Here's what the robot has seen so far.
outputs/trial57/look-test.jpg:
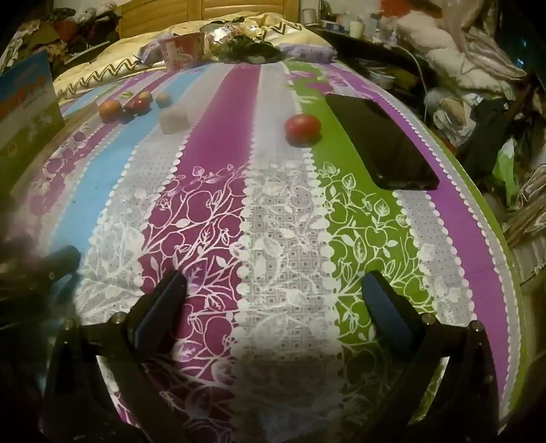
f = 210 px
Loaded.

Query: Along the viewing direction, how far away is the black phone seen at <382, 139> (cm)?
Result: 17.1
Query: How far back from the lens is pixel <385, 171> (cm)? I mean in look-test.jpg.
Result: 14.5
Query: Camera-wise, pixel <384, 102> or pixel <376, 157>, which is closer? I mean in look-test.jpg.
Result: pixel <376, 157>
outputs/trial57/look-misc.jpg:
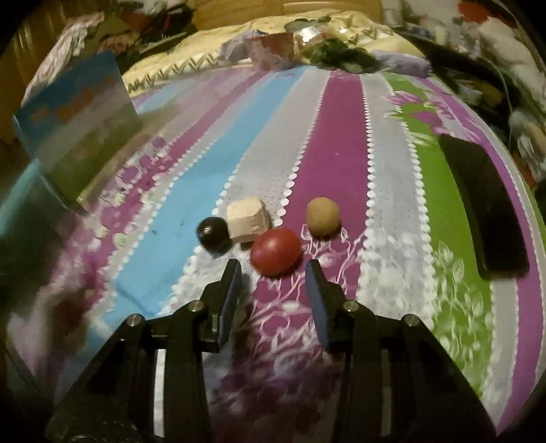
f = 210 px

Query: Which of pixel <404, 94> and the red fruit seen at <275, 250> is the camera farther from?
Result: pixel <404, 94>
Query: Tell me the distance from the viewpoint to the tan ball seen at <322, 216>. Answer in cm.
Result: 12.8
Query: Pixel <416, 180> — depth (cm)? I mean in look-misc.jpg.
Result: 14.5
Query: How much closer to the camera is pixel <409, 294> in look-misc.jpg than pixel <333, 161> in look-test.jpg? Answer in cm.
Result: 6.1
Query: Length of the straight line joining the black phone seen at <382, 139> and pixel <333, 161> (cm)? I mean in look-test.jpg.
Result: 6.7
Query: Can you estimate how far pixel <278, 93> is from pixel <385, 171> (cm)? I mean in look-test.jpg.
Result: 17.9
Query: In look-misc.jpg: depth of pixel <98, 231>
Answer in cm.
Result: 18.0
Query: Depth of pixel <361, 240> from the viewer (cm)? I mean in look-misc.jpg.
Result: 12.9
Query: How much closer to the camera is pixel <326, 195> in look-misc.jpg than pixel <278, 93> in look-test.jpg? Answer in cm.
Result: 8.7
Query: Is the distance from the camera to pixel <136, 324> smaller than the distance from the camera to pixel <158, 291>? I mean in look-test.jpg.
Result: Yes.
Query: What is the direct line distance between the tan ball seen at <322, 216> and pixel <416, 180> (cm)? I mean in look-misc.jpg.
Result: 9.9
